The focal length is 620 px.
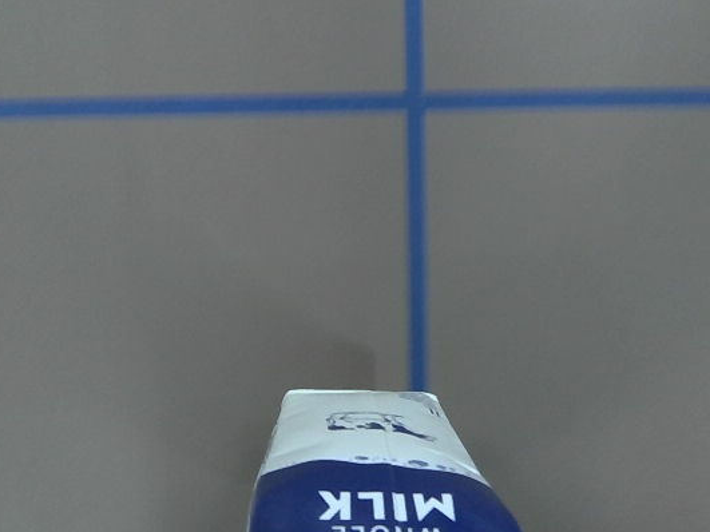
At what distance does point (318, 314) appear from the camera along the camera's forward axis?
34.1cm

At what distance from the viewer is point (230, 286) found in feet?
1.11

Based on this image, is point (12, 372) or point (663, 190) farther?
point (663, 190)

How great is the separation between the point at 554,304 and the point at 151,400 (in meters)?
0.23

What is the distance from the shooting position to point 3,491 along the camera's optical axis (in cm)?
32.9

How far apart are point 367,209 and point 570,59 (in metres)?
0.14

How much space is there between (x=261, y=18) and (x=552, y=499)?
0.31 metres

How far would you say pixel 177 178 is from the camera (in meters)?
0.34

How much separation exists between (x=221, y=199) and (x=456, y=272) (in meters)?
0.14

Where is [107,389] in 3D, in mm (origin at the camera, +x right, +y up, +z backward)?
(-134, -67, -334)

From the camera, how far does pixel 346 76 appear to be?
0.34 metres

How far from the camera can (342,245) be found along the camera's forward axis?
34.3 cm

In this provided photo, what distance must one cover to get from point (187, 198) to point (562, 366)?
0.743 feet

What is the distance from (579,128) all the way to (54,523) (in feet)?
1.18

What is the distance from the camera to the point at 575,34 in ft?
1.16

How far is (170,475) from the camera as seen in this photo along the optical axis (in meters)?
0.33

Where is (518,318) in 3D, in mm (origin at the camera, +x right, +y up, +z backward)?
(91, -29, -346)

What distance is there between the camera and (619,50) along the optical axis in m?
0.35

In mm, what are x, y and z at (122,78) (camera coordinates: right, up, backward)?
(-126, 102, -339)
